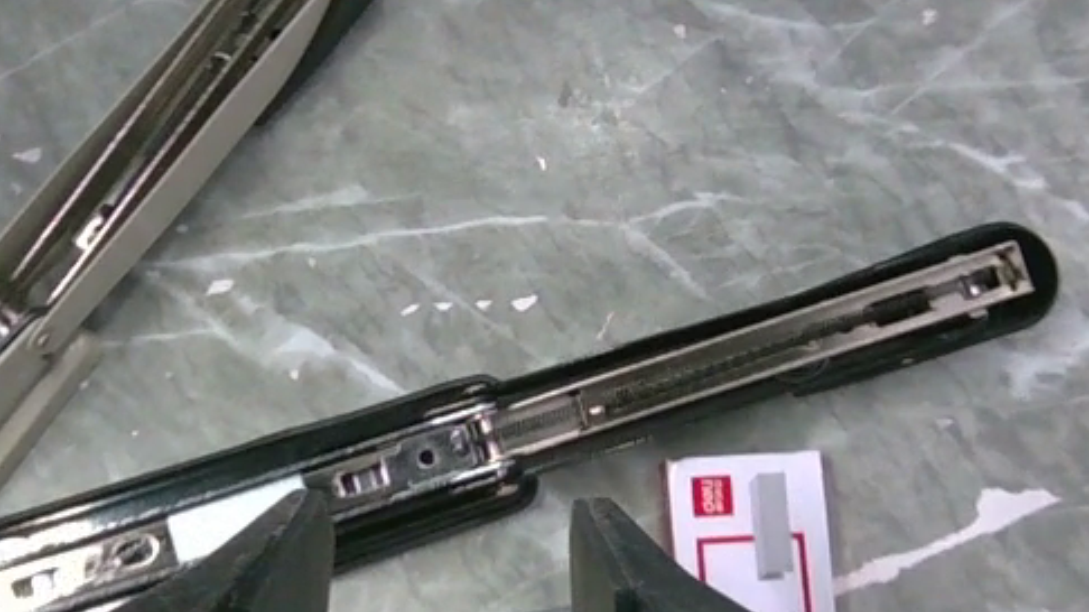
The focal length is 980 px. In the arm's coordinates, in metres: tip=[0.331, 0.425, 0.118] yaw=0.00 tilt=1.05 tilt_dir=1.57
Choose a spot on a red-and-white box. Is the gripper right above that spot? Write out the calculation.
Red-and-white box: pixel (751, 545)
Spot straight below the gripper: (472, 542)
Gap right in the picture: about 0.070 m
Gap up in the picture: about -0.001 m
Picture right, in the arm's axes = (cos(yaw), sin(yaw)) = (cos(0.00), sin(0.00)) = (1.000, 0.000)
Picture up, in the arm's axes = (-sin(yaw), cos(yaw)) = (0.000, 1.000)
Move = gap right * picture right + gap up * picture up = 0.070 * (1.000, 0.000) + (-0.001) * (0.000, 1.000) = (0.070, -0.001) m
Goal = tip + move = (0.331, 0.425) + (0.070, -0.001) = (0.401, 0.424) m
Distance to move = sqrt(0.070^2 + (-0.001)^2) = 0.070 m
Lined up (within 0.02 m)? 0.070 >= 0.02, so no
